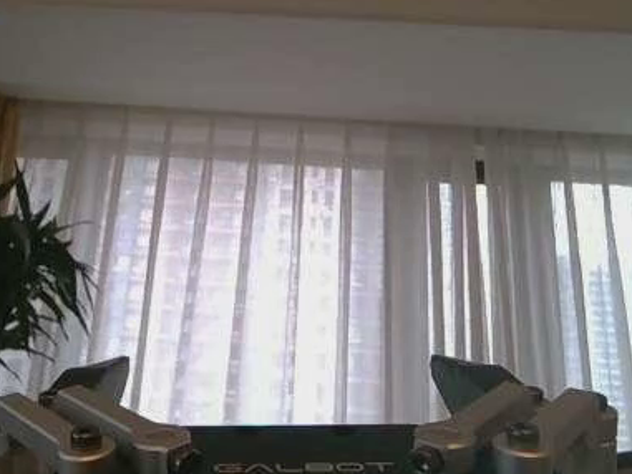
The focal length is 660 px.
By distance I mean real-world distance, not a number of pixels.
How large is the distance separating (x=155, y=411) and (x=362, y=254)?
3.244ft

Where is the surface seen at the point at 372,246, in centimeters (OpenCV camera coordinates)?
(21.8, 3.4, 263.0)

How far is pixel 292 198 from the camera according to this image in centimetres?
266.2

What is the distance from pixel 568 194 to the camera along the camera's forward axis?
9.159ft

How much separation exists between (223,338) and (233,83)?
950 millimetres

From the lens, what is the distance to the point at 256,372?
243.8 cm

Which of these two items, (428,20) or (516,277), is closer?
(428,20)

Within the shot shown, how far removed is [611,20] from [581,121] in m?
0.647

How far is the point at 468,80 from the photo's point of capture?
226.8 cm

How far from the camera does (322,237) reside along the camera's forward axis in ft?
8.604

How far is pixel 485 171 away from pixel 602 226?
0.508 metres

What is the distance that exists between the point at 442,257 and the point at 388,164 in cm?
43.8

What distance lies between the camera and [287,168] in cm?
270.0

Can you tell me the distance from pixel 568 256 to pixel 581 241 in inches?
3.44

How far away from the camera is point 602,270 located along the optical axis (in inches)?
106.28

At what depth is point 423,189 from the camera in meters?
2.727

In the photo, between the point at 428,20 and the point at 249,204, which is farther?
the point at 249,204

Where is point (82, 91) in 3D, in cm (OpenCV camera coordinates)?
(-89.7, -55.8, 241.7)

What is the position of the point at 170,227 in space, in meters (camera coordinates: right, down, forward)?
(-0.586, -0.038, 2.581)

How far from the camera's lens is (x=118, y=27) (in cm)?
198.3
